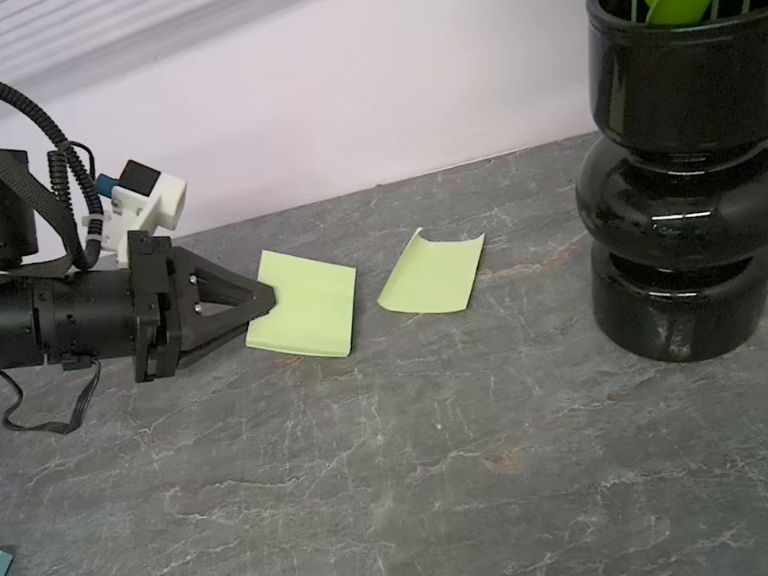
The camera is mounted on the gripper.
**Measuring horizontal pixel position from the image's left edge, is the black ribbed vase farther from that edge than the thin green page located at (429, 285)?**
yes

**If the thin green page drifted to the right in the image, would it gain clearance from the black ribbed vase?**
no

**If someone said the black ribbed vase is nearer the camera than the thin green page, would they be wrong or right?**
right

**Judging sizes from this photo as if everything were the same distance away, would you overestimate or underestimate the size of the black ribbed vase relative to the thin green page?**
overestimate

